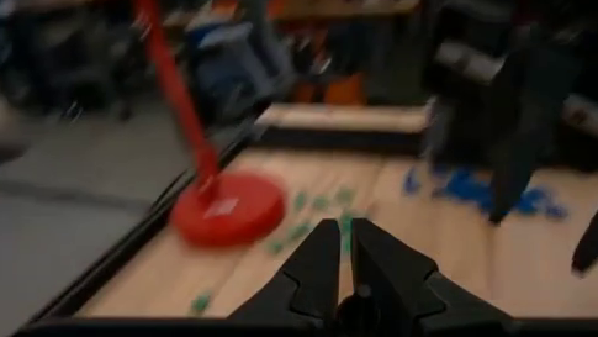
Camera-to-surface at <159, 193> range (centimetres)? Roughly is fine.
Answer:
231 centimeters
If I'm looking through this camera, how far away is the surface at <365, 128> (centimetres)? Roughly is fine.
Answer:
68 centimeters
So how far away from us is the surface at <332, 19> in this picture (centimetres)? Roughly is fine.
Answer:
264 centimeters
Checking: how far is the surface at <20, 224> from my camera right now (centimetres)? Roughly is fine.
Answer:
221 centimeters
